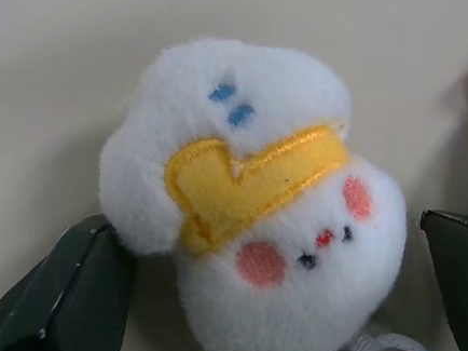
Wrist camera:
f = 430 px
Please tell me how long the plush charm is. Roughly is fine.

7 cm

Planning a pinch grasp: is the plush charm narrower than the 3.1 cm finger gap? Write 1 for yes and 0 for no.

0

